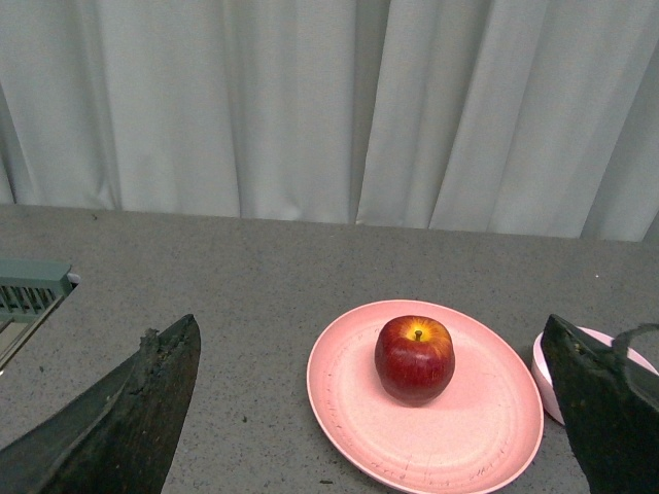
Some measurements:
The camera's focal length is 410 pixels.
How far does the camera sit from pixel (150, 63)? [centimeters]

57.8

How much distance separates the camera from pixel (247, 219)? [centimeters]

70.6

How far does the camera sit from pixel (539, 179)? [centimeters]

65.4

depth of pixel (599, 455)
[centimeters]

8.0

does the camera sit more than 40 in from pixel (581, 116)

no

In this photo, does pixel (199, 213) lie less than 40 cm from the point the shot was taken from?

no

